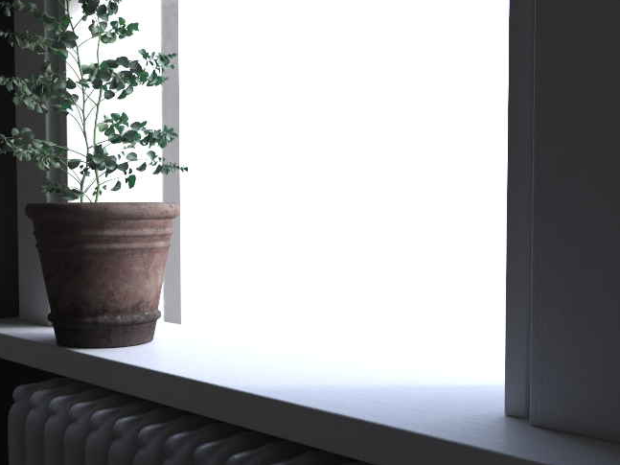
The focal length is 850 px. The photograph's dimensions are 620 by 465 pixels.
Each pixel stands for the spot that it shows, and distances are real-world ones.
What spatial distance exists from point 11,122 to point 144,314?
110 cm

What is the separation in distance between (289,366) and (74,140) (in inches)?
38.6

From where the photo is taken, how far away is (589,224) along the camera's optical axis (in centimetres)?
123

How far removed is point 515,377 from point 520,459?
231mm

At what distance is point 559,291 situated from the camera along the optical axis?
4.16ft

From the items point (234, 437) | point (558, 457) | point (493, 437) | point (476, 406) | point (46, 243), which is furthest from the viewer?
point (46, 243)

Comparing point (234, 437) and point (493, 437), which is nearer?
point (493, 437)

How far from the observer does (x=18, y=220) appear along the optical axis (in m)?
2.45

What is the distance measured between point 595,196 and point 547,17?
0.27m

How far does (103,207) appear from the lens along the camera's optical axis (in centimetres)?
190

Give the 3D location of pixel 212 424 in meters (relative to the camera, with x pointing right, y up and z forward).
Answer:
(-0.19, -0.37, 1.64)

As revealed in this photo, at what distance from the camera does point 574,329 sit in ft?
4.10

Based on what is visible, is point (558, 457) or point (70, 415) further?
point (70, 415)

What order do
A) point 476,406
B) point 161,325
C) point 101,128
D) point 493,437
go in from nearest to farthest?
1. point 493,437
2. point 476,406
3. point 101,128
4. point 161,325

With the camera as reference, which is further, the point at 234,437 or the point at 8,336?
the point at 8,336

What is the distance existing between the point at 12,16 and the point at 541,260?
6.85ft

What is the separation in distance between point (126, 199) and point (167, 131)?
2.00 ft

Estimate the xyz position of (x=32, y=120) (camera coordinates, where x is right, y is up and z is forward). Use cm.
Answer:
(-79, 32, 238)

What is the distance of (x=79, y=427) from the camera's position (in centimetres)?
181

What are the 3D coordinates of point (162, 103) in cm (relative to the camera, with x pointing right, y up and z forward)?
(-46, 40, 264)

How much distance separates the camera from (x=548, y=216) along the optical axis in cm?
128

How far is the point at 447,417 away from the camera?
1350 mm

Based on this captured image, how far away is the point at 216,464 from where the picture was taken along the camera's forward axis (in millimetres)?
1513
